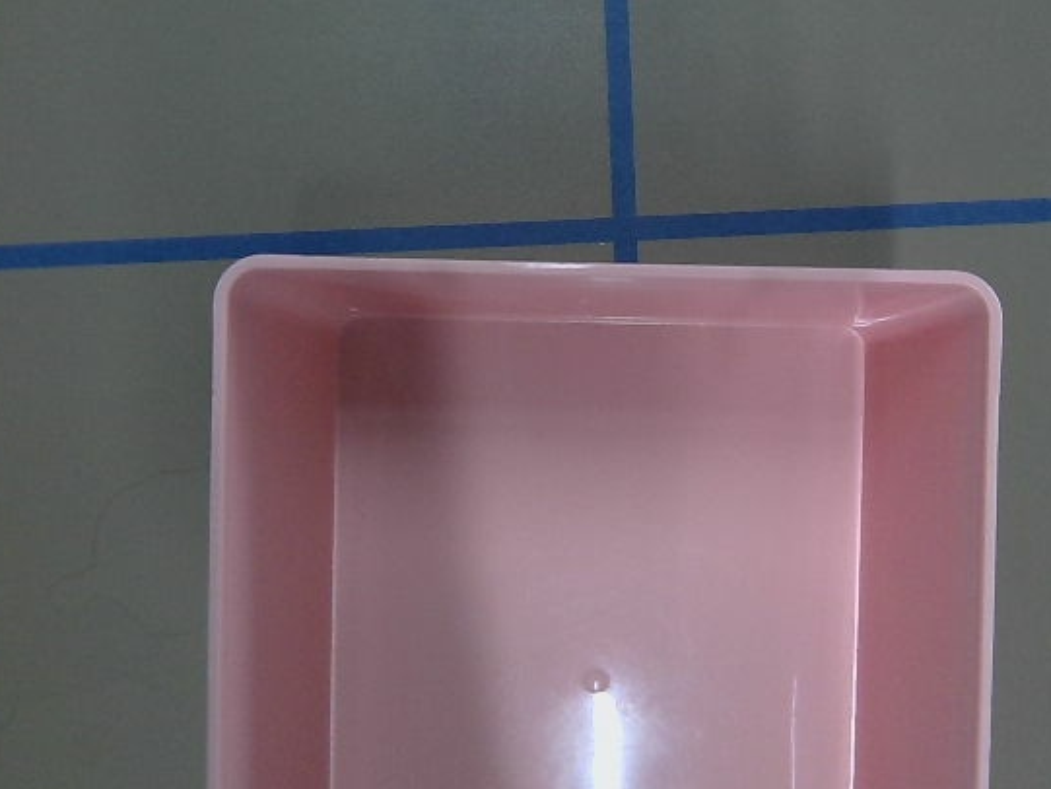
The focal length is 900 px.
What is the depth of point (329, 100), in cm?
38.0
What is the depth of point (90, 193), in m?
0.38
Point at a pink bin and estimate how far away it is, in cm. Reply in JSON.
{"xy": [605, 554], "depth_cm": 38.3}
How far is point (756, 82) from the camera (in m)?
0.38
